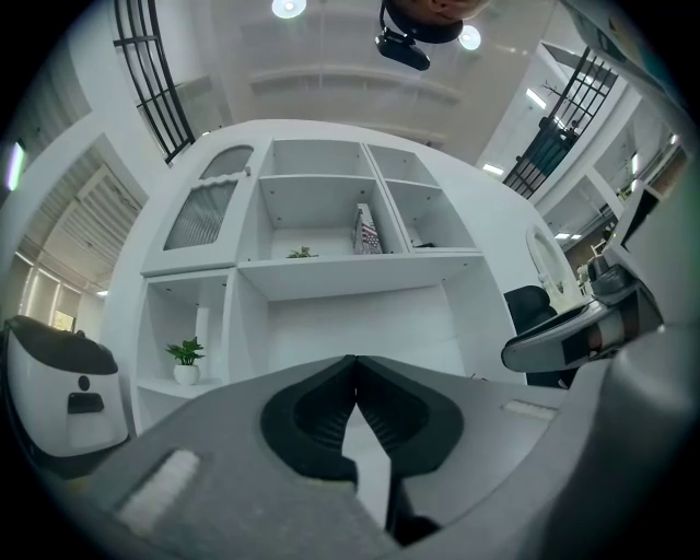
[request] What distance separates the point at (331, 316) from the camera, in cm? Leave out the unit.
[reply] 57.7
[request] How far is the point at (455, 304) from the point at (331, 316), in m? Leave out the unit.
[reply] 0.480
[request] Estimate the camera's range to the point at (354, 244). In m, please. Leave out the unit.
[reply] 0.624
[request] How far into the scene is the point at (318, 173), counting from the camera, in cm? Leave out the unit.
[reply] 73.3
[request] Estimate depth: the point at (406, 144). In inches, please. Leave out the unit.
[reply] 48.0
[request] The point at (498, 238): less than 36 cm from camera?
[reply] no
